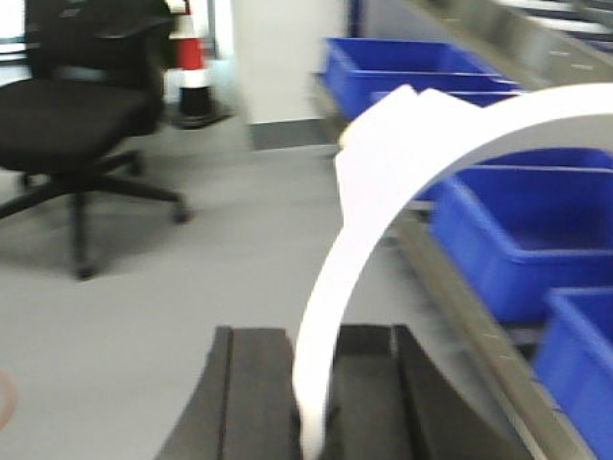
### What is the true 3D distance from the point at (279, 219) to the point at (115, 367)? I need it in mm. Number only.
710

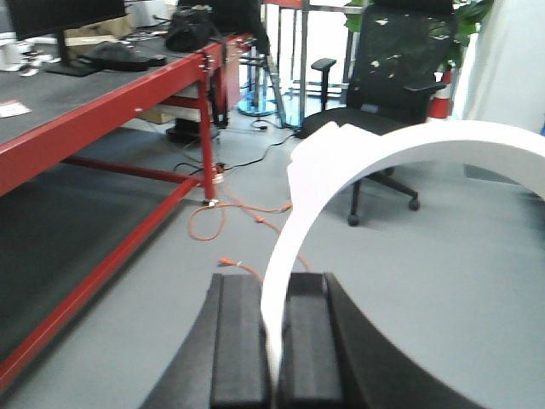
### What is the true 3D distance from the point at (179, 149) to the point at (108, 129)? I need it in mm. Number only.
1381

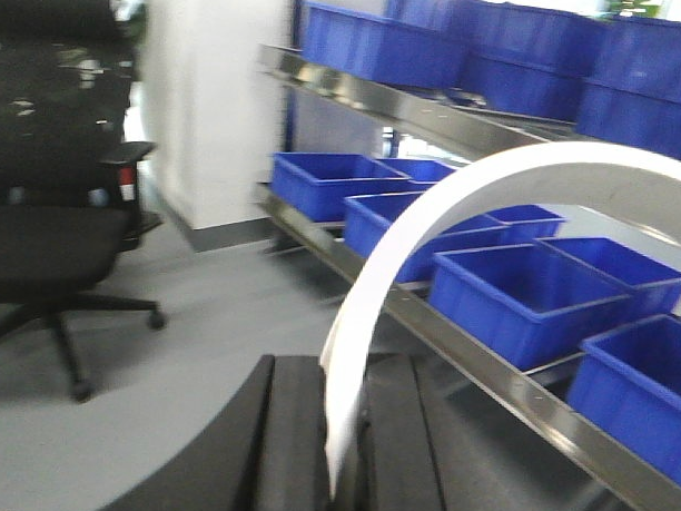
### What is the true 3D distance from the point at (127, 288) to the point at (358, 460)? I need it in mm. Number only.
2081

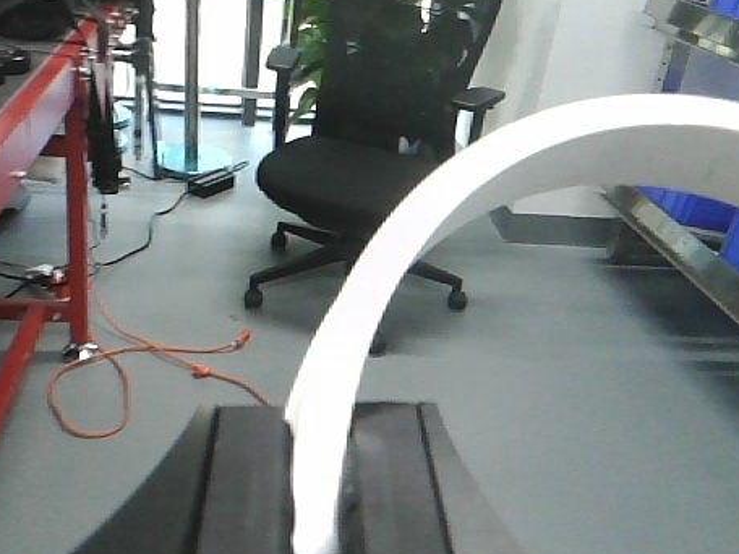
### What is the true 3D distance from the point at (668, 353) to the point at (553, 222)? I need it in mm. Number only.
637

